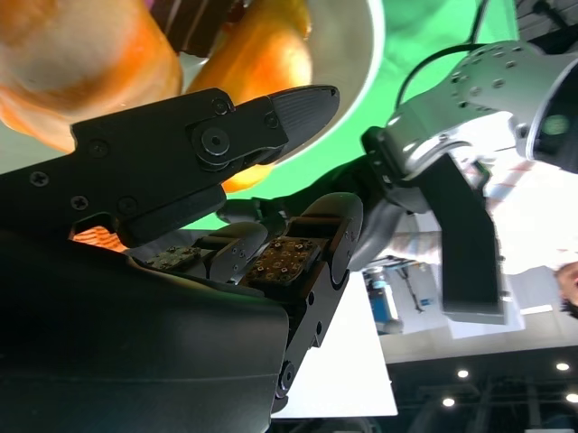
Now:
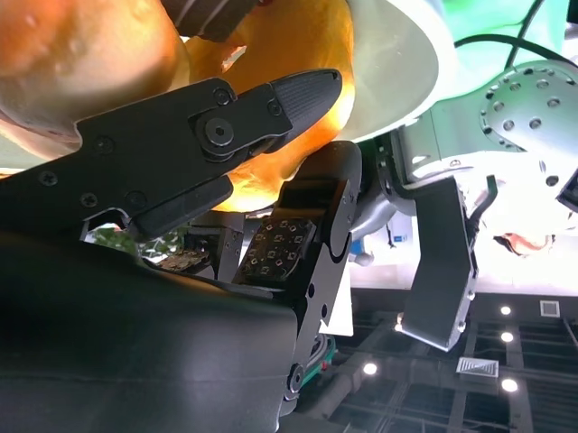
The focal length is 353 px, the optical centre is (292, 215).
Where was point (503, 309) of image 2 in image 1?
[559, 366]
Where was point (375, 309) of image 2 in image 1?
[417, 385]
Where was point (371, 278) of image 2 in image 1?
[406, 350]
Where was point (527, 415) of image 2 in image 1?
out of view
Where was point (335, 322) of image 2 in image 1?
[375, 401]
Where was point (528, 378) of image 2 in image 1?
out of view
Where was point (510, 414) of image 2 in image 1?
out of view
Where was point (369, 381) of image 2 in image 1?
out of view
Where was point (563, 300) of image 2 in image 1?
out of view
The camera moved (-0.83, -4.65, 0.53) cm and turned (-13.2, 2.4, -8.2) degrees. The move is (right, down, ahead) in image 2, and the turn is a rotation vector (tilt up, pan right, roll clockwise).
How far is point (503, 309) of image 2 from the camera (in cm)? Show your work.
In image 1: (559, 366)
Lens distortion: small
Without the rotation = (559, 366) rotated by (13.2, -2.4, 8.2) degrees = (502, 305)
Parallax in y = 305 - 309 = -4 px, too small to triangulate
Estimated depth ≈ 537.1 cm
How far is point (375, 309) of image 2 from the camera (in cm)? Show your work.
In image 1: (417, 385)
Lens distortion: small
Without the rotation = (417, 385) rotated by (13.2, -2.4, 8.2) degrees = (374, 305)
Parallax in y = 305 - 309 = -4 px, too small to triangulate
Estimated depth ≈ 632.6 cm
